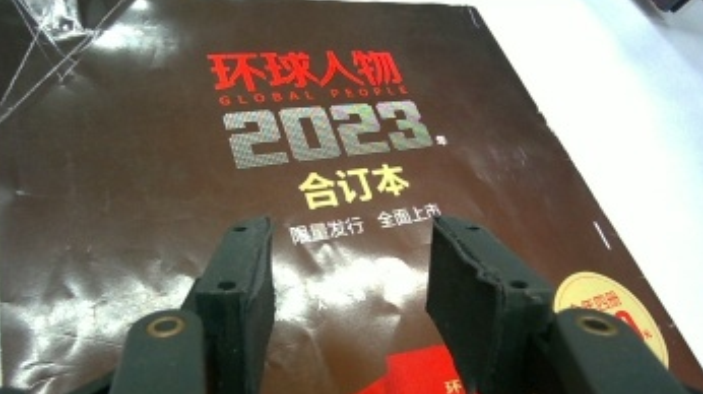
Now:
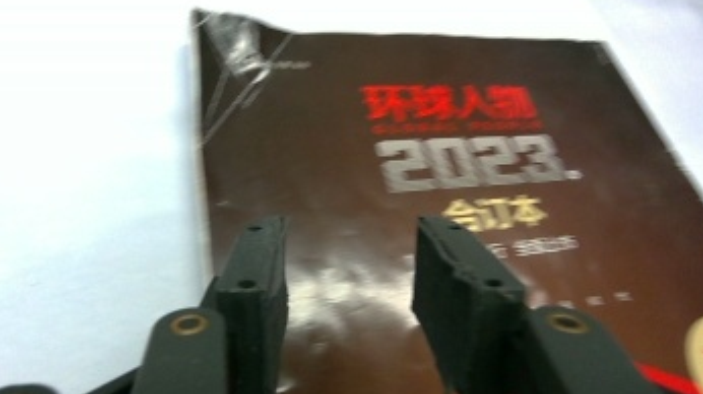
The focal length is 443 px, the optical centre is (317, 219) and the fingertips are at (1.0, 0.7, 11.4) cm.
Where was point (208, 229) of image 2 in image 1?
out of view
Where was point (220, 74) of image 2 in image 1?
[30, 41]
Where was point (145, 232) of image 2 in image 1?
out of view
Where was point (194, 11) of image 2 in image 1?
out of view
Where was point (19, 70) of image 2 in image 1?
out of view
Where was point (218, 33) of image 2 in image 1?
out of view
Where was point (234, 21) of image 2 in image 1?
out of view
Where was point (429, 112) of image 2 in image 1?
[284, 80]
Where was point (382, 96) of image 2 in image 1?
[231, 64]
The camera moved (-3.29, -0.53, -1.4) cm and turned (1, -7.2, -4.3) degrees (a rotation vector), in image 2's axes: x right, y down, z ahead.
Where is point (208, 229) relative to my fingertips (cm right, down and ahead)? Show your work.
In image 1: out of view, so can't triangulate
Estimated depth ≈ 13.6 cm
Right of the camera = (x - centre x) * depth / focal length = (208 - 317) * 13.6 / 443 = -3.3 cm
Down from the camera = (y - centre y) * depth / focal length = (229 - 219) * 13.6 / 443 = 0.3 cm
Offset = (right, down, depth) - fingertips = (-3.3, 0.3, 13.6) - (1.0, 0.7, 11.4) = (-4.3, -0.4, 2.2) cm
Would the fingertips close on that exact spot? no
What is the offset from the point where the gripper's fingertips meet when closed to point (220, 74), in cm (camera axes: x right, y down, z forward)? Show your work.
In image 1: (30, 41)
Lens distortion: small
Without the rotation = (30, 41) rotated by (-1, 7.2, 4.3) degrees = (117, 44)
Disparity in x = 117 - 220 = -103 px
Pixels from centre = 117 - 317 = -200 px
Depth = (focal length * move right - pixels from centre * move ahead) / disparity = (443 * (-3.29) - (-200) * (-1.4)) / (-103) = (-1457.47 - 280) / (-103) = -1737.47 / (-103) = 16.9 cm
Right of the camera = (x - centre x) * depth / focal length = (220 - 317) * 16.9 / 443 = -3.7 cm
Down from the camera = (y - centre y) * depth / focal length = (74 - 219) * 16.9 / 443 = -5.5 cm
Offset = (right, down, depth) - fingertips = (-3.7, -5.5, 16.9) - (1.0, 0.7, 11.4) = (-4.7, -6.2, 5.5) cm
Would the fingertips close on that exact spot? no
